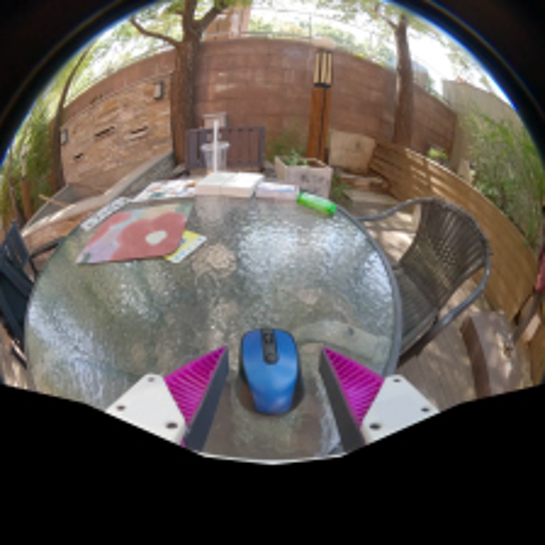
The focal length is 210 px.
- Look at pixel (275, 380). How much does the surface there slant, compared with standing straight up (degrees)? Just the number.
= 88
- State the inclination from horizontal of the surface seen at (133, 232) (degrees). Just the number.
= 0
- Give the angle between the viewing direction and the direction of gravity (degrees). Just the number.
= 47
